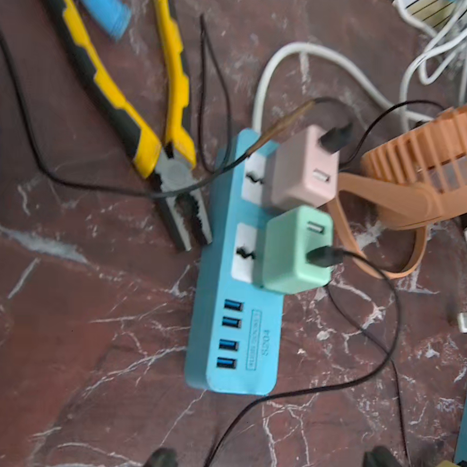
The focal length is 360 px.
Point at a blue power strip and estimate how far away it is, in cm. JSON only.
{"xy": [236, 311], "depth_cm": 21.5}
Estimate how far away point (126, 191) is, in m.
0.20
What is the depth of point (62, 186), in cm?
19.8
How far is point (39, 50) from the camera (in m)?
0.20
